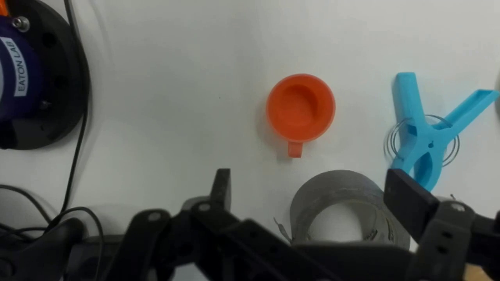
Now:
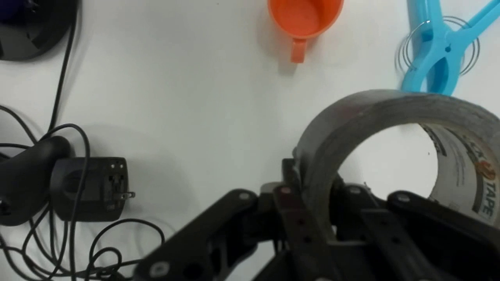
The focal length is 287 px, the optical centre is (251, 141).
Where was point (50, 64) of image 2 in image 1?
[64, 150]
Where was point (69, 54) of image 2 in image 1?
[82, 141]
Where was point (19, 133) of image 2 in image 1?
[33, 212]
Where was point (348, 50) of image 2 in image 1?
[341, 139]
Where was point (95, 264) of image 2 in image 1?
out of view
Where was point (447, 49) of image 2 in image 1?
[430, 145]
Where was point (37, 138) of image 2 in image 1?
[51, 217]
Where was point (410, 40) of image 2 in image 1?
[397, 130]
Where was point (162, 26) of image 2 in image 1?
[169, 118]
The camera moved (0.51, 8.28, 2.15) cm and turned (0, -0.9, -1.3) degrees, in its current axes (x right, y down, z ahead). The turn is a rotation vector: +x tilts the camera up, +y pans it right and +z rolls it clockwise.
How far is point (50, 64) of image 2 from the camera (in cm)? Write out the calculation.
Match in image 1: (64, 150)
Lens distortion: small
Corrected for the turn = (64, 150) rotated by (0, 0.9, 1.3) degrees = (70, 146)
Parallax in y = 146 - 64 = 82 px
Pixels from centre = 146 - 141 = 5 px
Depth = (focal length * move down - pixels from centre * move ahead) / parallax = (287 * 8.28 - 5 * 2.15) / 82 = (2376.36 - 10.75) / 82 = 2365.61 / 82 = 28.8 cm
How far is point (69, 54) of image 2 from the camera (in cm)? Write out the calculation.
Match in image 1: (82, 141)
Lens distortion: small
Corrected for the turn = (82, 141) rotated by (0, 0.9, 1.3) degrees = (88, 137)
Parallax in y = 137 - 54 = 83 px
Pixels from centre = 137 - 141 = -4 px
Depth = (focal length * move down - pixels from centre * move ahead) / parallax = (287 * 8.28 - (-4) * 2.15) / 83 = (2376.36 - (-8.6)) / 83 = 2384.96 / 83 = 28.7 cm
